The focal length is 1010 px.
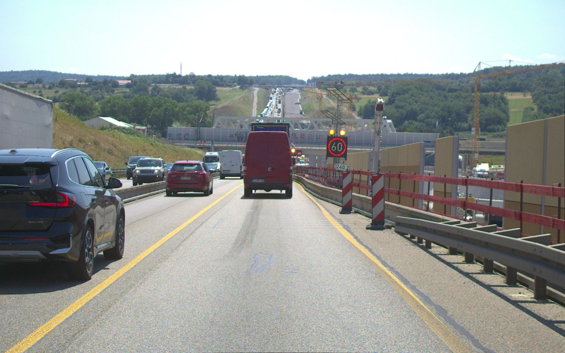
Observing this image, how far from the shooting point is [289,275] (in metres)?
13.1

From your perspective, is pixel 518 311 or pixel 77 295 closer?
pixel 518 311

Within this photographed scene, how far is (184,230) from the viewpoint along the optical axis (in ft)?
69.0

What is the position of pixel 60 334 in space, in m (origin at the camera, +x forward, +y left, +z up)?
(8.62, 1.88, -1.37)

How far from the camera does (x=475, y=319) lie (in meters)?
9.56

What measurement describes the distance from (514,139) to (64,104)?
19575mm

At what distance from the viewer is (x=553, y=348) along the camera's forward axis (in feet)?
27.1

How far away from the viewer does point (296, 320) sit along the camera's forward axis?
9.53 m

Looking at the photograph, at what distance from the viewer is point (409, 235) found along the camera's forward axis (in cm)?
2009

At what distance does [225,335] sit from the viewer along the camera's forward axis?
865cm

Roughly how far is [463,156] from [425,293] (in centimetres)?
3325

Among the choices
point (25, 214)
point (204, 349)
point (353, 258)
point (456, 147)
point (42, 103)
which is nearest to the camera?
point (204, 349)

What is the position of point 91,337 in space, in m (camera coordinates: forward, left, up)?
(8.46, 1.59, -1.37)

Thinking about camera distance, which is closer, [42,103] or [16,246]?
[16,246]

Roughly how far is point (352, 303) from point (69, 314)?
2.96 m

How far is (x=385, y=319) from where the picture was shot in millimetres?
9561

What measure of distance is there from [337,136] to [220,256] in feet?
171

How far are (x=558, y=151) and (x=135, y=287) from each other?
19386 mm

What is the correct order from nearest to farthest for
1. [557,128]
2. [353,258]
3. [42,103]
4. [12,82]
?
[353,258]
[557,128]
[12,82]
[42,103]

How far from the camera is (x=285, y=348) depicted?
8073 millimetres

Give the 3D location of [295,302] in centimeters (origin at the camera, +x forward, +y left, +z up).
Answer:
(1068, -16, -136)

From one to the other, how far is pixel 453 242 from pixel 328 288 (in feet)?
12.0

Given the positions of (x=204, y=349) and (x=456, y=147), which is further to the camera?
(x=456, y=147)
